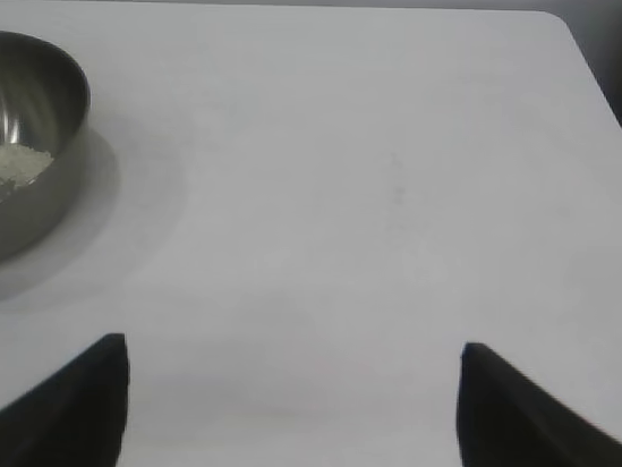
1. Looking at this photo, what's the depth of point (297, 101)?
~57.1 cm.
2. Length of the straight line joining point (334, 77) and point (418, 254)?
~24.1 cm.
3. How much farther into the scene does point (615, 159) lie than point (36, 253)?
~8.7 cm.
4. how far away is point (615, 159) from point (36, 253)
~49.2 cm.
5. Point (218, 255) — depth?
~44.1 cm.
6. does point (418, 254) sit closer to the lens than point (334, 77) does
True or false?
True.
